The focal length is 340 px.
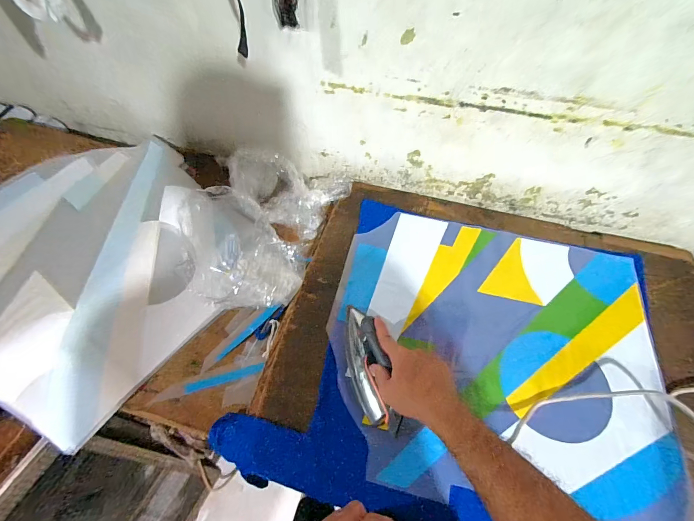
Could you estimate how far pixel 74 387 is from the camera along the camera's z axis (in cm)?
57.4

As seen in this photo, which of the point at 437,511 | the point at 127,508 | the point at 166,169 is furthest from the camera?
the point at 127,508

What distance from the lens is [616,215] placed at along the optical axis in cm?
72.2

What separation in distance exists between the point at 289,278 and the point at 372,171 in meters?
0.321

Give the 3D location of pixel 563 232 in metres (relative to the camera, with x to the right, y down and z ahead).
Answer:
(0.492, -0.063, 0.764)

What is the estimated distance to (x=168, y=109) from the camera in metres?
0.806

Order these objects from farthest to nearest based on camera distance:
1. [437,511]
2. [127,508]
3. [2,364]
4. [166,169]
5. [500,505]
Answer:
1. [127,508]
2. [166,169]
3. [2,364]
4. [437,511]
5. [500,505]

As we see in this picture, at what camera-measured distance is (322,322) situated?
24.83 inches

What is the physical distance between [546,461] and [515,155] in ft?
1.758

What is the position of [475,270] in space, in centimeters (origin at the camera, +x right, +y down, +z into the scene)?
(26.6, 2.0, 69.5)

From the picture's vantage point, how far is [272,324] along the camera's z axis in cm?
66.3

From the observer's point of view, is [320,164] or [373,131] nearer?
[373,131]

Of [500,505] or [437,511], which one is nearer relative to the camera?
[500,505]

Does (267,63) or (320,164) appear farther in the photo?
(320,164)

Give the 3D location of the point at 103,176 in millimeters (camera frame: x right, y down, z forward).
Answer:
(-565, -194, 780)

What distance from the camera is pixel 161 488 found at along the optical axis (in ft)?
3.700

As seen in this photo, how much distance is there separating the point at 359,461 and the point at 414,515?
4.11 inches

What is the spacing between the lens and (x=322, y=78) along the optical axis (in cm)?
62.8

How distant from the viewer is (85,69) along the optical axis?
0.776 metres

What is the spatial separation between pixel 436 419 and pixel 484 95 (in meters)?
0.520

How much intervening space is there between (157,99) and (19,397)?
2.134 ft

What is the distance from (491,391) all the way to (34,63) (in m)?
1.233

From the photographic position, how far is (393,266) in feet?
2.279
